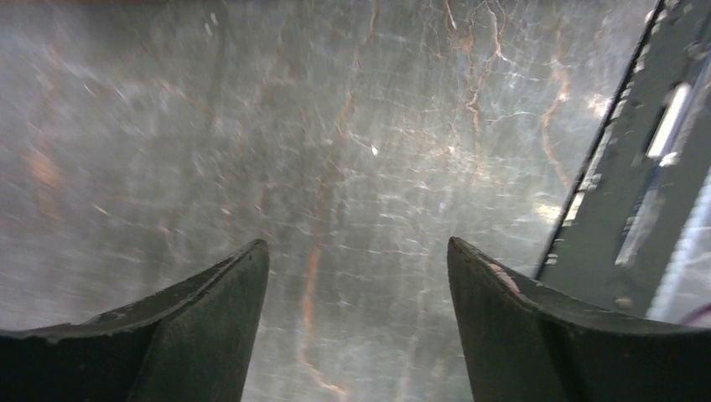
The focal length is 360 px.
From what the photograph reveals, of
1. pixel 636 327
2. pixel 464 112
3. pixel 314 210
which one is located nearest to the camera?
pixel 636 327

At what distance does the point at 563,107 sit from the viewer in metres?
0.29

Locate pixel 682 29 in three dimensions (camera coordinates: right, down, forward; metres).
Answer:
(0.273, -0.147, 0.307)

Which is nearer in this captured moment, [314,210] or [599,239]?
[314,210]

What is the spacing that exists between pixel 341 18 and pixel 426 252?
174 mm

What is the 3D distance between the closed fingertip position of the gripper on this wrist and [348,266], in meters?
0.11

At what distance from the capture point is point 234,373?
107 mm

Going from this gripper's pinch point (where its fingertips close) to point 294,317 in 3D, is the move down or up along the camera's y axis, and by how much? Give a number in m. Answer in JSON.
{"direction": "down", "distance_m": 0.060}

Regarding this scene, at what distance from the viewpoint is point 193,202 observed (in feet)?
0.75

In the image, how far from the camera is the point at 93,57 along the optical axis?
21.2 cm

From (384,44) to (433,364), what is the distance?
23.6 centimetres

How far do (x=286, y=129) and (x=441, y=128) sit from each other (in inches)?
4.36

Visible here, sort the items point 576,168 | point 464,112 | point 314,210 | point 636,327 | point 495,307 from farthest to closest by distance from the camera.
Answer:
point 576,168, point 464,112, point 314,210, point 495,307, point 636,327

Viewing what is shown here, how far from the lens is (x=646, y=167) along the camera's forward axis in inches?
12.01

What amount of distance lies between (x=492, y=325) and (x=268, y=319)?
18.0 cm

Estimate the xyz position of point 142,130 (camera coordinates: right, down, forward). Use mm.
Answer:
(-134, -44, 220)

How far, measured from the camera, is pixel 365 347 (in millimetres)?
259

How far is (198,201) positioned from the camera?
22.9cm

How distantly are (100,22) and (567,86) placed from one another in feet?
1.07

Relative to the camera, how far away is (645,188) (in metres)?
0.30

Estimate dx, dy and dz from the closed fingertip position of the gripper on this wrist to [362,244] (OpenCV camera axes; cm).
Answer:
(0.3, 1.1, 10.6)

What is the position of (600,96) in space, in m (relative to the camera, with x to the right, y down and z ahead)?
(0.196, -0.086, 0.293)

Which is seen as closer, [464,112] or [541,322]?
[541,322]

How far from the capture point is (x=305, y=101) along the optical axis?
0.24 metres

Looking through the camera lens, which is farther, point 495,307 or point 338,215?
point 338,215

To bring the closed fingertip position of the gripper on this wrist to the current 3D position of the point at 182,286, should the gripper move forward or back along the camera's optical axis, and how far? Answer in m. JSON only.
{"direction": "back", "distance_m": 0.053}

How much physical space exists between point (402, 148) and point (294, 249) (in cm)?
10.3
